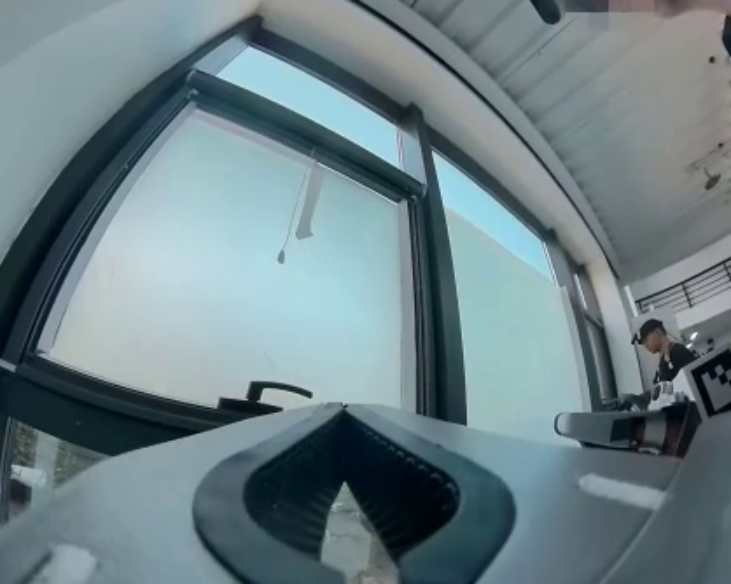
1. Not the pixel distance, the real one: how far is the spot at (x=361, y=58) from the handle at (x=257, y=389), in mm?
Approx. 1403 millimetres
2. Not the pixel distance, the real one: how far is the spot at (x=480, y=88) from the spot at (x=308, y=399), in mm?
Approx. 1642 millimetres
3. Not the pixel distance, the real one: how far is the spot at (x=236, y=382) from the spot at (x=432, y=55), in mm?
Approx. 1566 millimetres
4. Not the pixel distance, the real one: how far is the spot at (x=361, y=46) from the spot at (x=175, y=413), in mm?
Approx. 1472 millimetres
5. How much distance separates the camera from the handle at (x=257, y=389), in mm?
Approx. 443 millimetres
